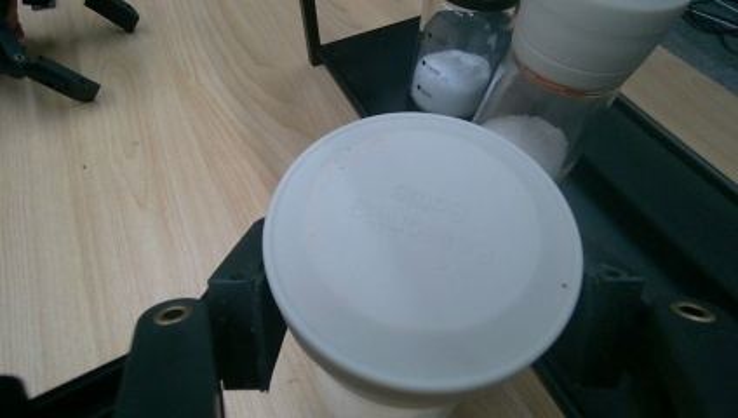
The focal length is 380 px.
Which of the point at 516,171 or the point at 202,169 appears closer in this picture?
the point at 516,171

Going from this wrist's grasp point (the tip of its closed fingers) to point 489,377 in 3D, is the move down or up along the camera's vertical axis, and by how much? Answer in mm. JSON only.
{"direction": "down", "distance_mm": 20}

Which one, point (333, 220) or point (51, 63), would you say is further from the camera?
point (51, 63)

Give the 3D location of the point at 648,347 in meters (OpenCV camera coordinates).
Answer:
(0.048, 0.024, 0.064)

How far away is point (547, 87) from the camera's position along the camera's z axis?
0.165 meters

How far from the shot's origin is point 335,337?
6.3 cm

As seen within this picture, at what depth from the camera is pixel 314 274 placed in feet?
0.227

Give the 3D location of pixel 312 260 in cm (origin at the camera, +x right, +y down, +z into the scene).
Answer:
(-1.0, 0.9, 7.1)

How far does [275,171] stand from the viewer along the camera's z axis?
0.911ft

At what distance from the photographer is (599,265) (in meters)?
0.073

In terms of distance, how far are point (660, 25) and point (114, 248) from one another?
302 mm

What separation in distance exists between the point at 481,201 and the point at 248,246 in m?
0.051

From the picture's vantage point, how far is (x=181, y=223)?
0.831 feet

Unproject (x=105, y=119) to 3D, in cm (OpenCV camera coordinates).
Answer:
(-21.1, -7.3, 30.2)

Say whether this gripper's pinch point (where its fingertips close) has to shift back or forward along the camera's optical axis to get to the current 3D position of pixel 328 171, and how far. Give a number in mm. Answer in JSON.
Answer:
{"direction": "back", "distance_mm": 31}

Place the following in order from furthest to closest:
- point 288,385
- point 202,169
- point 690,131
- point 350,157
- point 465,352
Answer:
point 690,131 → point 202,169 → point 288,385 → point 350,157 → point 465,352

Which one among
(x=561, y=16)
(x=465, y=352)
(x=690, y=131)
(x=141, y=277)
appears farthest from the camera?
(x=690, y=131)

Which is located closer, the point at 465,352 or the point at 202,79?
the point at 465,352

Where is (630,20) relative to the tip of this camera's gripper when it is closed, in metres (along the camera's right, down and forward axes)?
(0.083, -0.073, 0.019)

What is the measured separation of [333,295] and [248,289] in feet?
0.053

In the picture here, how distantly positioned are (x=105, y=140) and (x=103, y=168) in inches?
1.12

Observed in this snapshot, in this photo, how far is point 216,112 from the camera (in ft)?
1.012

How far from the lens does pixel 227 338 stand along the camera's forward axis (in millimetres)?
72

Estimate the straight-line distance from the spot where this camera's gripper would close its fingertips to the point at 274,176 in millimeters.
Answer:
183

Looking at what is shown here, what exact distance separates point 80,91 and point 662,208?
43.7 centimetres

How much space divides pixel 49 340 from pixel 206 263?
3.55 inches

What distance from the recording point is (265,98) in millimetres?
319
